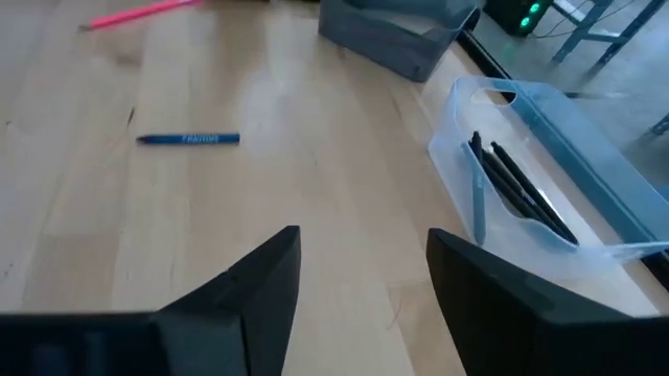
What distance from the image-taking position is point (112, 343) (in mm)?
34

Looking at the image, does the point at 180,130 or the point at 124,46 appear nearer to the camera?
the point at 180,130

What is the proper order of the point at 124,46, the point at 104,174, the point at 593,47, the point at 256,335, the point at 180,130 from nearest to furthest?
1. the point at 256,335
2. the point at 104,174
3. the point at 180,130
4. the point at 124,46
5. the point at 593,47

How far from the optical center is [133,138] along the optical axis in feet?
0.99

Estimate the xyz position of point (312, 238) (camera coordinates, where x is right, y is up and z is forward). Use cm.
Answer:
(-1.7, -4.1, 27.6)

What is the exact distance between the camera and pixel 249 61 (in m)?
0.41

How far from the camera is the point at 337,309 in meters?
0.24

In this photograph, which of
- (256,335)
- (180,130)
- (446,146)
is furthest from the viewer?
(446,146)

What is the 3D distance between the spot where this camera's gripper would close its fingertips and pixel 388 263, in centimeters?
17.6

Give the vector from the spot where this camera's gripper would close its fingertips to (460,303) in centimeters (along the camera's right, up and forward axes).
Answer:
(2.2, -1.1, -2.4)

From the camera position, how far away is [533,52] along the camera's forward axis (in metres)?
2.91

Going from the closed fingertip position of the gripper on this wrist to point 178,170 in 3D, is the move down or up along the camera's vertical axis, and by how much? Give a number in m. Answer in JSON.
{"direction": "up", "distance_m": 0.033}

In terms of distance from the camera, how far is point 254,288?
0.07 meters

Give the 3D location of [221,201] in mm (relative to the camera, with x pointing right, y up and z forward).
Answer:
(-92, -11, 280)

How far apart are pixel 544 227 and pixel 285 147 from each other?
0.23 metres

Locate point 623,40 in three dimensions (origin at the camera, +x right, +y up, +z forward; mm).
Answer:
(2687, 1363, 3117)

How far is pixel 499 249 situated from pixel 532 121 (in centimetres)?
24.0

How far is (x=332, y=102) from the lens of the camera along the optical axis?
1.307 feet

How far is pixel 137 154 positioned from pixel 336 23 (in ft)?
1.06

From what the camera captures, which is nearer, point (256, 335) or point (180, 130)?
point (256, 335)

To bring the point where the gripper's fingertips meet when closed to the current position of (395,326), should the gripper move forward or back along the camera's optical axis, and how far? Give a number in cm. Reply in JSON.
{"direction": "forward", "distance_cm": 13.6}

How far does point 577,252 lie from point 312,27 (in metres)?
0.44

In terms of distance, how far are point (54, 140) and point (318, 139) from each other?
229mm

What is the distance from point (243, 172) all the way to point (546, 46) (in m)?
3.63

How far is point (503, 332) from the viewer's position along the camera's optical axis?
0.07 metres

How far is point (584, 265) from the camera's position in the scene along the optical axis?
0.27 m

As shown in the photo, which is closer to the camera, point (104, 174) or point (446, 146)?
point (104, 174)
